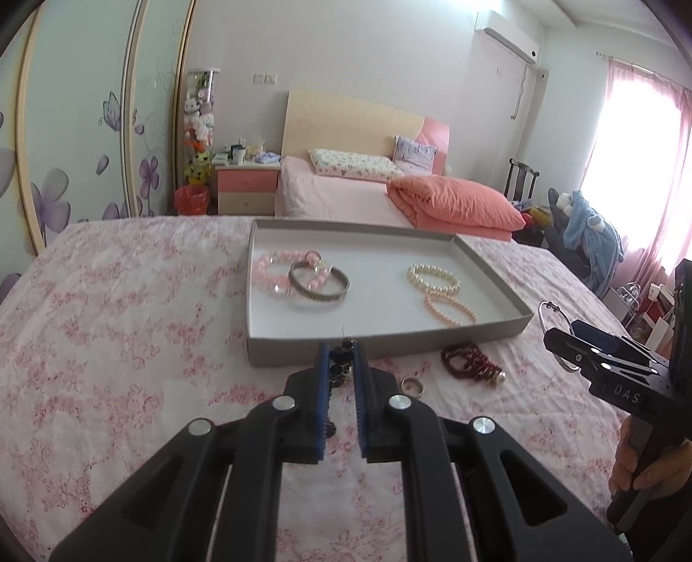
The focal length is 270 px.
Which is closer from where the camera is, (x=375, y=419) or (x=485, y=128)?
(x=375, y=419)

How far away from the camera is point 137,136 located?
3.311 feet

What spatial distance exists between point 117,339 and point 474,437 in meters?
0.272

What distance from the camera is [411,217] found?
1375 mm

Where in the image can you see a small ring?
[413, 385]

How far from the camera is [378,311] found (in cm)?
28.7

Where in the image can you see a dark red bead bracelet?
(468,360)

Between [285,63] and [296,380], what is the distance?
2.277 m

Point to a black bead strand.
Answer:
(341, 363)

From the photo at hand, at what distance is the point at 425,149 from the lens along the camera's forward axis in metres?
2.108

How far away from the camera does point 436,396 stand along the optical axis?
0.212m

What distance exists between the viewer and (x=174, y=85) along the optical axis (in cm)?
131.0

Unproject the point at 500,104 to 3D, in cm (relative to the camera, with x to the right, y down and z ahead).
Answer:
(165.5, -188.3, 212.9)

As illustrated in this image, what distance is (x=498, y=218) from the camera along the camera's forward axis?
50.52 inches

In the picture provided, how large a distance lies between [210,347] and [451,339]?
0.220 m

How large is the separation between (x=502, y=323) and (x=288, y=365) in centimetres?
22.3

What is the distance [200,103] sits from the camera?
1.404 m

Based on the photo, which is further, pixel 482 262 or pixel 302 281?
pixel 482 262

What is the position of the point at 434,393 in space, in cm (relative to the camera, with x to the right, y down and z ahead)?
(7.7, 9.7, 21.4)

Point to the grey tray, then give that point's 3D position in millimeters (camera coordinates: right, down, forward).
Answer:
(494, 333), at (166, 58, 270)

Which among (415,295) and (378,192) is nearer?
(415,295)

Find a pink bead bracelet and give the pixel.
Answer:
(271, 270)

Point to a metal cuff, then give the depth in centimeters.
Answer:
(319, 286), 29.5 centimeters
